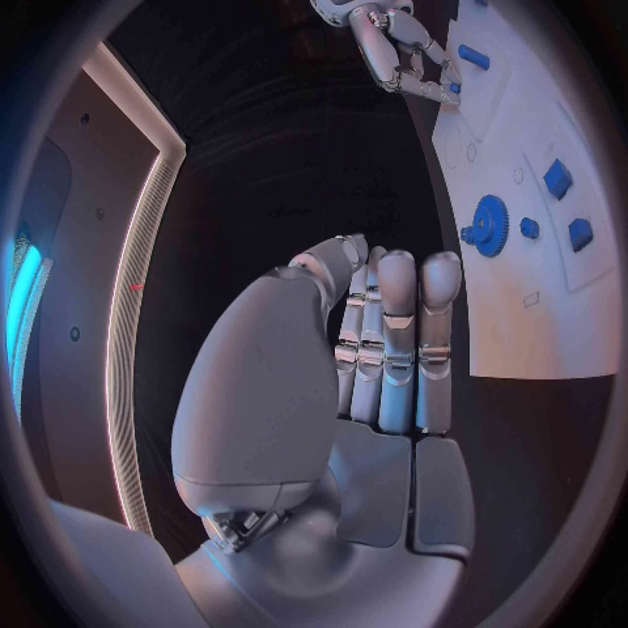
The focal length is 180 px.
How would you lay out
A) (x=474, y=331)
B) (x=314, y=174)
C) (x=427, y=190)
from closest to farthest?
(x=474, y=331) < (x=427, y=190) < (x=314, y=174)

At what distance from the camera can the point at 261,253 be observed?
73.1 cm

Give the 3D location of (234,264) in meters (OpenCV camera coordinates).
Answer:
(-0.379, -0.184, 0.763)

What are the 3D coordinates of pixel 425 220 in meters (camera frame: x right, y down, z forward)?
(0.395, -0.273, 0.537)

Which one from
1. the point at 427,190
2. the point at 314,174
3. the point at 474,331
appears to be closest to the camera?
the point at 474,331

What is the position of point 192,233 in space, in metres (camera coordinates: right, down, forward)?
(-0.756, -0.397, 0.891)

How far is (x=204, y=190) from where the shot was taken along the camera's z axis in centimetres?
91.9

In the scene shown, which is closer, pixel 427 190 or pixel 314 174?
pixel 427 190

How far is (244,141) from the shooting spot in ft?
2.878

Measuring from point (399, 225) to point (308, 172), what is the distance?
1.487ft

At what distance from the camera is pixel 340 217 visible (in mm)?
653

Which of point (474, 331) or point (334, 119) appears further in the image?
point (334, 119)

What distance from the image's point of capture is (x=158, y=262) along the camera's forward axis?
978mm

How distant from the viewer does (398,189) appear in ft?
1.963

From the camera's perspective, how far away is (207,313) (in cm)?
78.1

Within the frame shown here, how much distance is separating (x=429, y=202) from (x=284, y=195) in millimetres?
610

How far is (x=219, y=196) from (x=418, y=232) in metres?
1.031

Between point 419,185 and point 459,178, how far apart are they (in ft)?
1.546

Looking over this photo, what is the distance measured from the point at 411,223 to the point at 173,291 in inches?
50.31

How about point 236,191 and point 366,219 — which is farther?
point 236,191

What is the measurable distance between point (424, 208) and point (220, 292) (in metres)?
0.916

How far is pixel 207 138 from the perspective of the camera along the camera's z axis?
1028 mm

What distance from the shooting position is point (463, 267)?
0.222 metres
